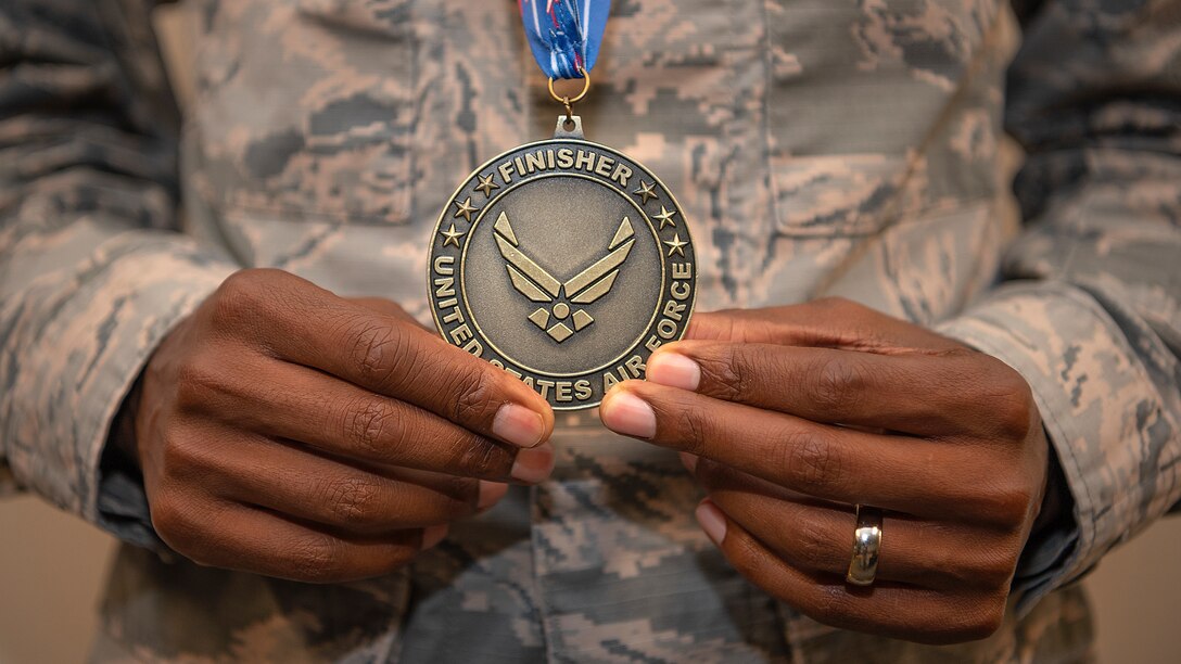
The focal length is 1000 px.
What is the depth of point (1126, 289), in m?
0.326
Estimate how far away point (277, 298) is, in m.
0.259
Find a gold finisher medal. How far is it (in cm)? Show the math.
Position in the image: (563, 266)
Endpoints: (455, 195), (674, 340)
Size in the image = √((674 - 455)² + (340 - 195)²) = 263 px
Actual size ≈ 7.4 cm
Distance = focal length · actual size / size in the image = 1000 · 7.4 / 263 = 28.1 cm
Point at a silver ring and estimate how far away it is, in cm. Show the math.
Position in the image: (866, 546)
Endpoints: (860, 585), (872, 507)
Size in the image = √((872 - 860)² + (585 - 507)²) = 79 px
Actual size ≈ 2.1 cm
Distance = focal length · actual size / size in the image = 1000 · 2.1 / 79 = 26.6 cm
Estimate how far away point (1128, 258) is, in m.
0.334
